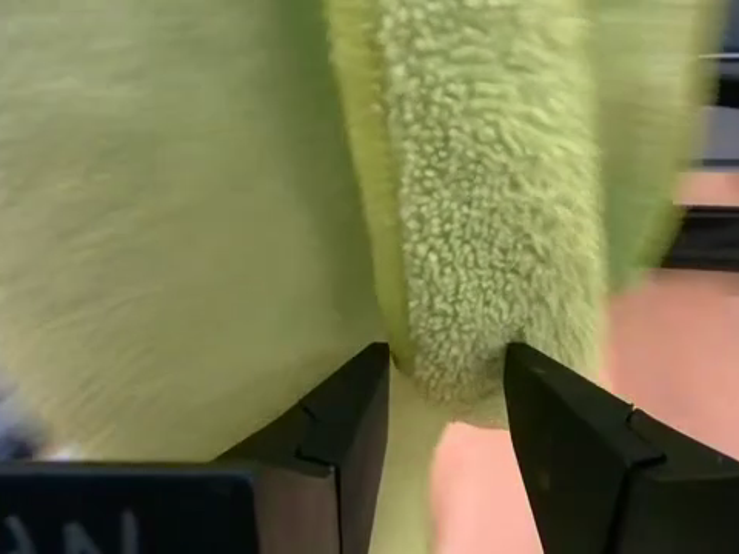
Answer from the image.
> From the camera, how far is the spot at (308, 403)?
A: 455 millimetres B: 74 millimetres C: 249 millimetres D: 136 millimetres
B
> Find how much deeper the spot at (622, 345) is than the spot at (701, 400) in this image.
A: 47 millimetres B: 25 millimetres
A
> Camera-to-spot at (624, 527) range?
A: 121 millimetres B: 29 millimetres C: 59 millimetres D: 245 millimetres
C
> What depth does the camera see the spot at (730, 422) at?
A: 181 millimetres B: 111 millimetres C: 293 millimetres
C
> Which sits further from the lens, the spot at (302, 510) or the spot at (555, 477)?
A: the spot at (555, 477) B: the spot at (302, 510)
A
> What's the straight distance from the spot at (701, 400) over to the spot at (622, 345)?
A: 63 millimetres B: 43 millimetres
A
